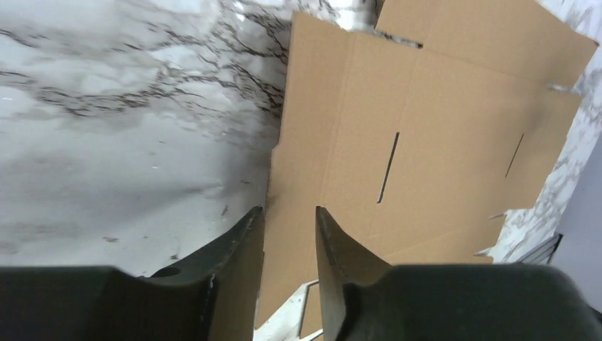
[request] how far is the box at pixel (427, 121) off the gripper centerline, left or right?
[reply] Should be 11.0 centimetres right.
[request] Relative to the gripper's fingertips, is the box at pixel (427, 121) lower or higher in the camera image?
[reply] In the camera image, the box at pixel (427, 121) appears higher than the gripper's fingertips.
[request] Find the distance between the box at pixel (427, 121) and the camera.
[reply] Depth: 25.2 centimetres.
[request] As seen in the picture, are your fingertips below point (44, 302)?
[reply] No.
